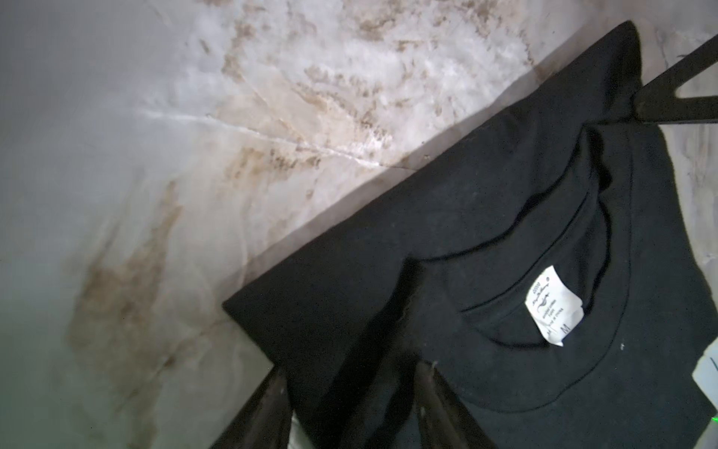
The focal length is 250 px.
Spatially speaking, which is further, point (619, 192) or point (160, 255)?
point (619, 192)

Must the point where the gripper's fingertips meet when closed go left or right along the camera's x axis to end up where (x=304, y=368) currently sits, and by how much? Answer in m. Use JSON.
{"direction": "left", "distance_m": 0.017}

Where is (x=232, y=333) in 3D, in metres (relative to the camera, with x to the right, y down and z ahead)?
(-0.042, 0.033, 0.086)

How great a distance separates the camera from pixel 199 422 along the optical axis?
3.24 inches

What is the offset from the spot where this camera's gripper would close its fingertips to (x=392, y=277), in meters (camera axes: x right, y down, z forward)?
(0.014, -0.034, 0.000)

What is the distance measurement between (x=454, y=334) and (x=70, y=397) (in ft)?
0.408

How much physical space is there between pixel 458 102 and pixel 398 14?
0.148ft

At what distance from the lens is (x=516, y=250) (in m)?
0.116

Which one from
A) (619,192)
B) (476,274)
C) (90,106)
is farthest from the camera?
(619,192)

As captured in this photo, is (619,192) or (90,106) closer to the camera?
(90,106)

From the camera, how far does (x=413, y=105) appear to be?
113 millimetres

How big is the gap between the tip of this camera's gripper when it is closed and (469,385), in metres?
0.047

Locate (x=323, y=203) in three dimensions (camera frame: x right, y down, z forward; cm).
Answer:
(-1.3, -1.0, 9.8)

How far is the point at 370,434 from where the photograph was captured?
0.281ft

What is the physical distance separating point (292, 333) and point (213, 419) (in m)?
0.038

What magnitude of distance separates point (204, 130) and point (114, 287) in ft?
0.174

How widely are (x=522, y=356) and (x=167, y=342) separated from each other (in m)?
0.140

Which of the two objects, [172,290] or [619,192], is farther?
[619,192]

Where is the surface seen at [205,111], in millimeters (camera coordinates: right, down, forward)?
(-50, -38, 84)

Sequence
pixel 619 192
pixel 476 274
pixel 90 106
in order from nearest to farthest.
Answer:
1. pixel 90 106
2. pixel 476 274
3. pixel 619 192

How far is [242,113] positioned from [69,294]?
0.235 ft

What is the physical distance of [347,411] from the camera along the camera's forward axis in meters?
0.087

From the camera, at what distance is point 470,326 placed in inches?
4.10

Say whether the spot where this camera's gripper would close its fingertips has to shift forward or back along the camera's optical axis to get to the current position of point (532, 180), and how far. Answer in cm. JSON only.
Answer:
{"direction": "forward", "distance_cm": 2.6}

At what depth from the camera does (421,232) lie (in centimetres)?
10.1

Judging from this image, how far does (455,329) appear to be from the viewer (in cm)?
10.1

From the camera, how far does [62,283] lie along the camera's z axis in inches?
2.80
